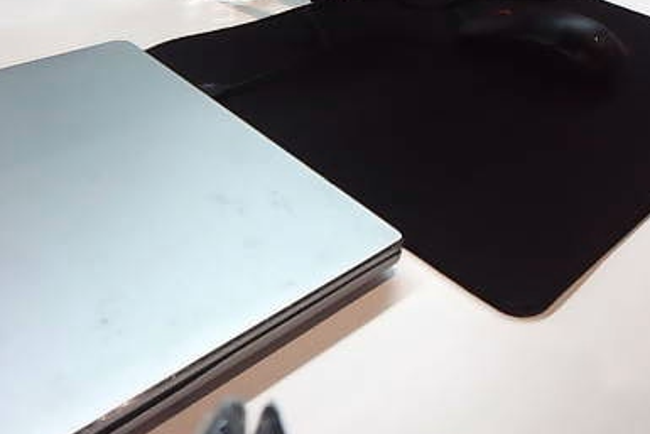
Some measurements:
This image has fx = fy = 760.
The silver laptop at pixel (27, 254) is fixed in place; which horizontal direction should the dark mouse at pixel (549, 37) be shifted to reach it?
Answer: Left
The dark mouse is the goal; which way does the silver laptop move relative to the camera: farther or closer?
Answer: Farther
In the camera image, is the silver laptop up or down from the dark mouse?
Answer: Down
